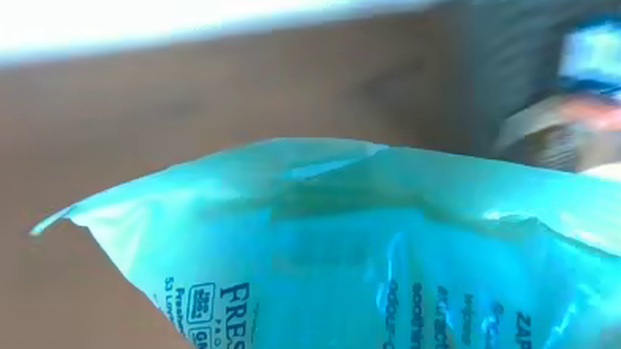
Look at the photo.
Q: Camera-to-point at (133, 333) range?
A: 48.8 cm
Q: Are the camera and the point at (78, 296) less than 100 cm apart?
A: yep
Q: Let me know the depth of the point at (346, 86).
A: 53.4 cm
Q: how far is it the point at (277, 84) to the point at (215, 75)
A: 7.1 cm
Q: Give the depth of the point at (215, 75) relative to the camera.
A: 57.1 cm
Q: i need the depth for the point at (277, 84)
A: 55.1 cm
Q: I need the actual distance from the point at (78, 296) to the point at (133, 333), not the on-screen one.
A: 6.9 cm
